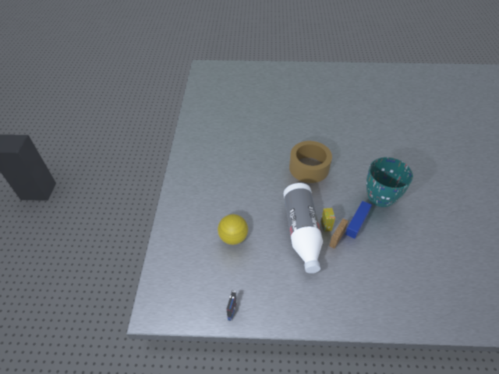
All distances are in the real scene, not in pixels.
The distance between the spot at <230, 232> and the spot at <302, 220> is 15.5 centimeters.
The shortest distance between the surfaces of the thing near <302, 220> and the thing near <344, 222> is 2.0 centimeters.
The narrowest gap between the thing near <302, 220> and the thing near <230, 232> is 9.0 centimeters.
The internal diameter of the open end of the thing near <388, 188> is 9.3 centimeters.
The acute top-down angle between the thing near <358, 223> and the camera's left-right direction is 58 degrees.
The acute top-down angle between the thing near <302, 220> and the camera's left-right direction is 86 degrees.
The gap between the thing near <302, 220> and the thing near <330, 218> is 1.5 centimeters.
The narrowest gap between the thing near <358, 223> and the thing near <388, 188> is 1.7 centimeters.
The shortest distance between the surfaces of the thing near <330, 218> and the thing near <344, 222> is 1.2 centimeters.
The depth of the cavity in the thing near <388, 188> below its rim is 8.6 centimeters.
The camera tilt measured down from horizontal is 49 degrees.
